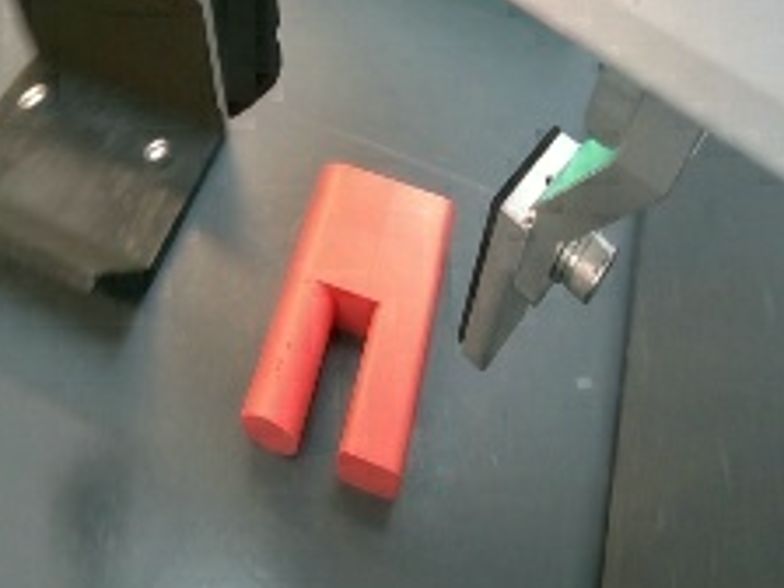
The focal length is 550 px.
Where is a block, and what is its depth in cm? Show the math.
Location: (369, 257)
Endpoints: (280, 303), (423, 350)
Apparent span = sqrt((423 - 280)^2 + (350 - 303)^2) = 151 px
True span ≈ 5.9 cm
Depth = focal length * true span / apparent span = 550 * 5.9 / 151 = 21.5 cm
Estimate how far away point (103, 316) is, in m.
0.244
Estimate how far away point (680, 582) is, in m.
0.174
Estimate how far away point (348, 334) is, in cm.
24.2
